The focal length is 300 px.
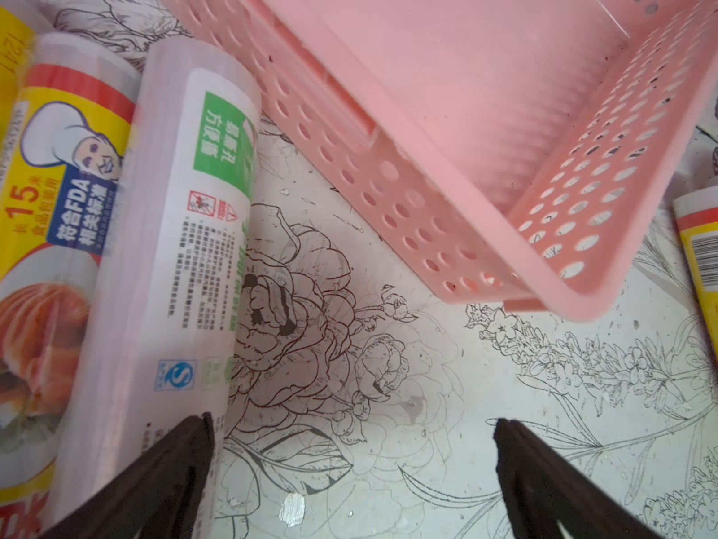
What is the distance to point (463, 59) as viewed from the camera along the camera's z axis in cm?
20.7

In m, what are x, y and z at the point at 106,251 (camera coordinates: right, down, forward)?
(-0.087, -0.006, 0.102)

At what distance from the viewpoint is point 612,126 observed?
0.18 m

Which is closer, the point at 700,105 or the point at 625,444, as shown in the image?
the point at 700,105

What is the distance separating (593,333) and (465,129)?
151 millimetres

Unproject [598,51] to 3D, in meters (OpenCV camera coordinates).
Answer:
(0.203, -0.173, 0.254)

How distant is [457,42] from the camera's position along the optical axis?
0.21 metres

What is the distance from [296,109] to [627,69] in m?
0.26

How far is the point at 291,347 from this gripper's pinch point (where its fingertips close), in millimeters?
63

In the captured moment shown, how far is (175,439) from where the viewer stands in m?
0.08

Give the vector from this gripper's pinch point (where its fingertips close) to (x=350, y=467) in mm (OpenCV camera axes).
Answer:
(-3, 40, 49)

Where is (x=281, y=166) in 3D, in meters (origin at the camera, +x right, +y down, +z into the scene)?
(-0.043, -0.053, 0.165)

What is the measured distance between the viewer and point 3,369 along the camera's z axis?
0.09 metres

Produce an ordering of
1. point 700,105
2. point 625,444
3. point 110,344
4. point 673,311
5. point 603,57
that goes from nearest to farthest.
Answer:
point 110,344 < point 700,105 < point 625,444 < point 673,311 < point 603,57

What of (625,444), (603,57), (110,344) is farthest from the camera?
(603,57)

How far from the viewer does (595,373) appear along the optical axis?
0.19 meters

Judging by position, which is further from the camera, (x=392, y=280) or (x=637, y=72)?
(x=637, y=72)

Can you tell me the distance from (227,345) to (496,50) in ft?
0.83

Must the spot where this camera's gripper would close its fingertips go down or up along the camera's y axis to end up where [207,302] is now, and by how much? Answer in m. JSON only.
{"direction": "up", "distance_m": 0.038}

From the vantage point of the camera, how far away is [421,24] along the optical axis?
202 mm

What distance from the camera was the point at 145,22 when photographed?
0.521ft

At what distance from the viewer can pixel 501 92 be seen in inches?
8.34

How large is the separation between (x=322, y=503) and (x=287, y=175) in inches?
6.00

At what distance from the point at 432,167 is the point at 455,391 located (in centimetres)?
12.1

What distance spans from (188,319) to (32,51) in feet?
0.40

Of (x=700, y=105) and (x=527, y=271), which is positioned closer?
(x=527, y=271)

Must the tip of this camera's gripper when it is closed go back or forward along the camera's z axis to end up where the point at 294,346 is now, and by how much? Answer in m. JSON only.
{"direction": "forward", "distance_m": 0.053}
